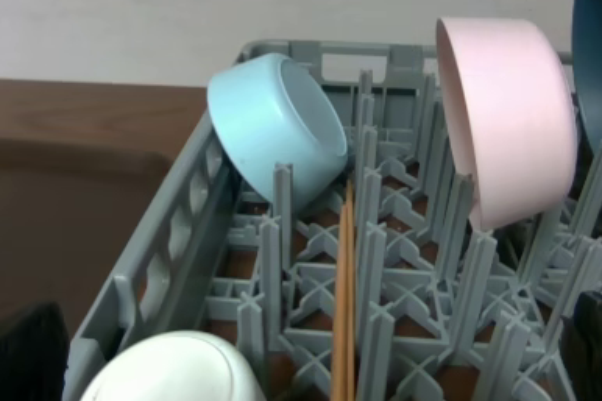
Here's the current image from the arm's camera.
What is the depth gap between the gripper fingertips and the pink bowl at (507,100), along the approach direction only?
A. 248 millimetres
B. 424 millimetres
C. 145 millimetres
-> C
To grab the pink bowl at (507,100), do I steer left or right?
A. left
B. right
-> B
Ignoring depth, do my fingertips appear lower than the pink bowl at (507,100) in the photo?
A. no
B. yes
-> B
